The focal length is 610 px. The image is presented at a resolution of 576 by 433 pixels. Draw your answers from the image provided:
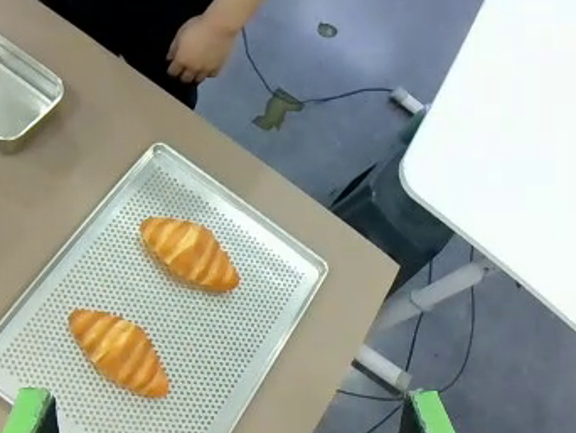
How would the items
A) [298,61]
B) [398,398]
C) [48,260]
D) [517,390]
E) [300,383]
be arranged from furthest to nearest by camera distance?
[298,61], [517,390], [398,398], [300,383], [48,260]

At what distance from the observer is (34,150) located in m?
0.780

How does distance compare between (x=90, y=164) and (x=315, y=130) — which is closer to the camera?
(x=90, y=164)

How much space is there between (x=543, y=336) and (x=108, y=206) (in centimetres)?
185.6

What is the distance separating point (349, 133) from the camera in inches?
85.07

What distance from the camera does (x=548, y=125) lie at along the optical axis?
3.980 ft

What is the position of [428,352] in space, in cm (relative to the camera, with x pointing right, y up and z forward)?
(46.3, -44.1, 192.9)

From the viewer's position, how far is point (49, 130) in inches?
31.47

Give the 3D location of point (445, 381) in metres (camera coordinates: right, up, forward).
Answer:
(0.521, -0.535, 1.912)

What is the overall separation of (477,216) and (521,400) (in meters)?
1.259

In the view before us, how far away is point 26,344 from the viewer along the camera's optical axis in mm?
679

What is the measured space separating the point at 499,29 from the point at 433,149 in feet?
1.456

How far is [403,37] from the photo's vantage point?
8.175 ft

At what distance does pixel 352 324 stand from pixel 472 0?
2462mm

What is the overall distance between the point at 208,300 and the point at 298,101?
57.41 inches

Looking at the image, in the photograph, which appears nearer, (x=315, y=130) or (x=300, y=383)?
(x=300, y=383)

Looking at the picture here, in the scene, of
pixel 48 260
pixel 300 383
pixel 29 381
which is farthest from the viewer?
pixel 300 383

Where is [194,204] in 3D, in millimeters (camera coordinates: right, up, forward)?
(-129, 16, 838)

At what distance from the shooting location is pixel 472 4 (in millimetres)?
2809

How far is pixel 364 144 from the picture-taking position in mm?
2165

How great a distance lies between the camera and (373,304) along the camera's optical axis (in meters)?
0.882

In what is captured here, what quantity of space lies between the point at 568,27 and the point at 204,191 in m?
1.116

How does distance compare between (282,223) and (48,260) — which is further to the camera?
(282,223)
